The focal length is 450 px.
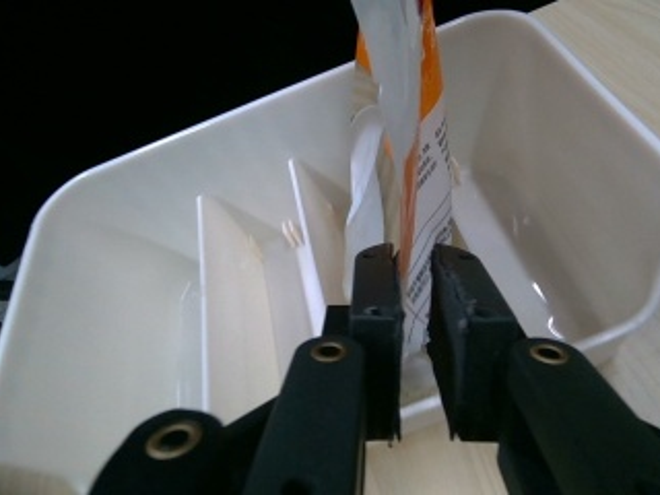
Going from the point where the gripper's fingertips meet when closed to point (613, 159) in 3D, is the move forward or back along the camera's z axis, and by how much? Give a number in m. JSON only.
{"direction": "forward", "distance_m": 0.038}

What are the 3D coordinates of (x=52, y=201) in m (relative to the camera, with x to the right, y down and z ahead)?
(-0.126, -0.021, 0.215)

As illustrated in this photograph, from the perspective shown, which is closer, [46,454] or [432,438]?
[46,454]

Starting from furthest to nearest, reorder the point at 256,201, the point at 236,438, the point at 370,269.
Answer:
the point at 256,201, the point at 370,269, the point at 236,438

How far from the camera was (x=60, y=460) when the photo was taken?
0.555 feet

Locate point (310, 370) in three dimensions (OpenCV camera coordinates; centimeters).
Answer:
(-0.3, 1.8, 6.6)

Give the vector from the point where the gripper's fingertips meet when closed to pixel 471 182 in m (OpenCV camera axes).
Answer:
(0.064, -0.044, 0.143)

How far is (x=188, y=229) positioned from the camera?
0.254 meters

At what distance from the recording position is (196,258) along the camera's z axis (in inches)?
10.68

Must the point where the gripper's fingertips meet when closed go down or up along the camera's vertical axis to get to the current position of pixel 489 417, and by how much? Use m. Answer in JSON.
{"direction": "down", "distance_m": 0.022}

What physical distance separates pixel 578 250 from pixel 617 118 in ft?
0.243

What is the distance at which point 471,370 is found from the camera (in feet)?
0.239

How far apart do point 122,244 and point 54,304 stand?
53 mm

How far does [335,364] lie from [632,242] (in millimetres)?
138

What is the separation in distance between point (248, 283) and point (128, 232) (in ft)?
0.224

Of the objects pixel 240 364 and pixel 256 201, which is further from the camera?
pixel 256 201

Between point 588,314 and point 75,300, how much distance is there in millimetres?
229

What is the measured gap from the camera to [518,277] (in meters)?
0.215

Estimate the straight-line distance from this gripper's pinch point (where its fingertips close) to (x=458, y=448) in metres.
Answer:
0.111

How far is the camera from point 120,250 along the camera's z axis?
0.242 meters

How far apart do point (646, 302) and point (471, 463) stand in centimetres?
9.3

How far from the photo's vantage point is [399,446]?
19.1 centimetres

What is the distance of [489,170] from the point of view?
24.7cm

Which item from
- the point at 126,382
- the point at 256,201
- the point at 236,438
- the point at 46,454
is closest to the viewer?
the point at 236,438

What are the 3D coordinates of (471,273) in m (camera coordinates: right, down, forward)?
(0.028, 0.005, 0.088)

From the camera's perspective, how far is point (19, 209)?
1128 mm

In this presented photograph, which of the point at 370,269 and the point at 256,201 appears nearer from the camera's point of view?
the point at 370,269
